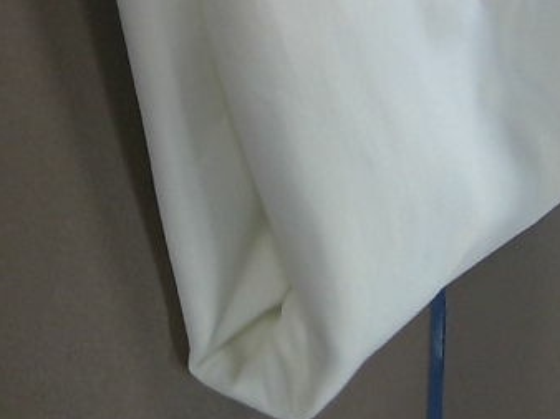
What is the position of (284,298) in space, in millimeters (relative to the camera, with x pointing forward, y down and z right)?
(238, 27, 1)

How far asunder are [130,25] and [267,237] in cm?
7.6

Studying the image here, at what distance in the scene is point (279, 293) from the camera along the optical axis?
0.238 meters

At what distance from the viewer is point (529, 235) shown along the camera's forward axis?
34.8cm

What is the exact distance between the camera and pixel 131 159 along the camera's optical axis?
21.0 centimetres

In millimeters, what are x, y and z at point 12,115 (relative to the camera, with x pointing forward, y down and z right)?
(185, -23, -64)

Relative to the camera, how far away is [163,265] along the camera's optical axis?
0.718ft

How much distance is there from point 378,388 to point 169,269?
4.29 inches

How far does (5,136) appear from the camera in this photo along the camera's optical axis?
7.27 inches

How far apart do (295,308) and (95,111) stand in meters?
0.088

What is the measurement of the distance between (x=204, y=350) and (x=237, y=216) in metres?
0.040

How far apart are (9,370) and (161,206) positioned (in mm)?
57

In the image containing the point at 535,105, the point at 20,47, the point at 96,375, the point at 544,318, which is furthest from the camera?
the point at 544,318

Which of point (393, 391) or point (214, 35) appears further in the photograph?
point (393, 391)

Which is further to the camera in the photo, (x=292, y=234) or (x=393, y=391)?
(x=393, y=391)

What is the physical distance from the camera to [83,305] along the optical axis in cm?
20.2

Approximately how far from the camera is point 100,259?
205mm

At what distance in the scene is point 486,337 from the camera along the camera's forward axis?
332 millimetres

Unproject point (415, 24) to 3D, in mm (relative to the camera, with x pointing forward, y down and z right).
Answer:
(268, -65, 48)

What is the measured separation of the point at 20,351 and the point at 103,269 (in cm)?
2.9

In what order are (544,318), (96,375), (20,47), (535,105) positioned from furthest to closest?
(544,318) → (535,105) → (96,375) → (20,47)

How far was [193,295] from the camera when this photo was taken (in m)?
0.222
